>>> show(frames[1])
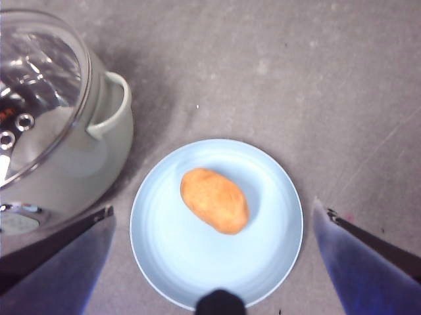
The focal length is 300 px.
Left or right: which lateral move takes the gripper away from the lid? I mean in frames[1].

right

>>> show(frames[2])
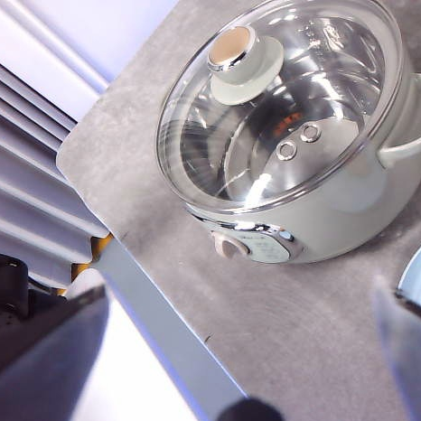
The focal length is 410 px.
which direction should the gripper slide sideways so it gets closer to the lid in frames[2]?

right

